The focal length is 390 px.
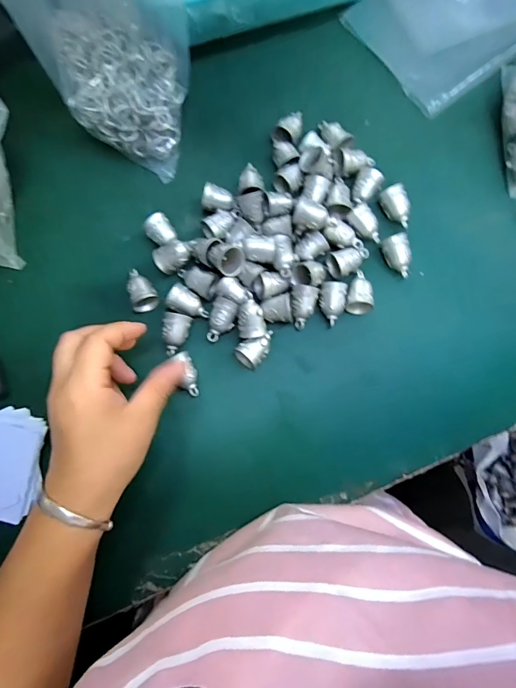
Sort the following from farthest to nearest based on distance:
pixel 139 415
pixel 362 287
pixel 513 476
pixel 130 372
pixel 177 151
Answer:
pixel 513 476
pixel 177 151
pixel 362 287
pixel 130 372
pixel 139 415

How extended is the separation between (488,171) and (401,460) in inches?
11.59

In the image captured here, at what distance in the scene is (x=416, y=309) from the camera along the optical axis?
1.202ft

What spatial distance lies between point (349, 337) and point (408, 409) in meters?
0.081

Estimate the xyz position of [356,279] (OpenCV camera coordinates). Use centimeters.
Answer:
(8.8, -5.8, 35.2)

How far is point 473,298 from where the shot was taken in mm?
369

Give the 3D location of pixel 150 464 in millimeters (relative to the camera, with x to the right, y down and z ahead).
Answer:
(-90, 101, 328)

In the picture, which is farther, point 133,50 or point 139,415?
point 133,50

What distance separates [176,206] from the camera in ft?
1.232

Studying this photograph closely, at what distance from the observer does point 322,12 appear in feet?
1.392

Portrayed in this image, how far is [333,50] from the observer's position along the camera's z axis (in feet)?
1.340

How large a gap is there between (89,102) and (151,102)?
53 millimetres

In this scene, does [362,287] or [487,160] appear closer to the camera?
[362,287]

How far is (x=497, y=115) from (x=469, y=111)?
0.028 metres

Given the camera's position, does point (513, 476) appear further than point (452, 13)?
Yes

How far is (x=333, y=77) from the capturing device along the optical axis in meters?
0.399

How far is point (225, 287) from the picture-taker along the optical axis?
0.340 m

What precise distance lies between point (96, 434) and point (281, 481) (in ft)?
0.506

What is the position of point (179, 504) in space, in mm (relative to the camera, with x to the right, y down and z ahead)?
(-65, 135, 326)

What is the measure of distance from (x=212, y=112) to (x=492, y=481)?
2.430ft

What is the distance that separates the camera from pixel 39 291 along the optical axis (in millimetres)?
359

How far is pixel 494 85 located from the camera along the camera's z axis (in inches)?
15.98

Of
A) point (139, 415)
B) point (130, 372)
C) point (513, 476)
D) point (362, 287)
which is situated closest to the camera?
point (139, 415)
